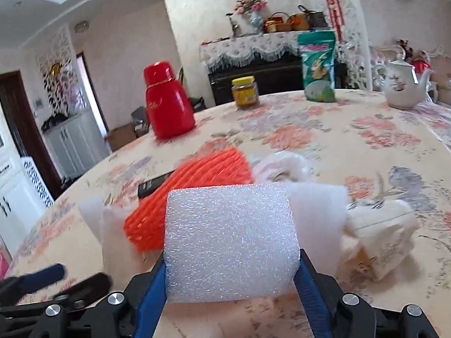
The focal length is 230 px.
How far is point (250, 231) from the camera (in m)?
0.12
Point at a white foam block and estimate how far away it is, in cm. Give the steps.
Position in the image: (230, 246)
Edge pixels: (164, 247), (296, 238)
Size in the image = √((296 - 164)² + (247 - 238)²) = 132 px
True size ≈ 7.0 cm
Depth = focal length · true size / size in the image = 230 · 7.0 / 132 = 12.2 cm
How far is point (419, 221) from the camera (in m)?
0.19
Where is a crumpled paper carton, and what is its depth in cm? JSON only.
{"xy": [380, 235], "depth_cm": 14.7}
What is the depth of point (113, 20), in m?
2.69
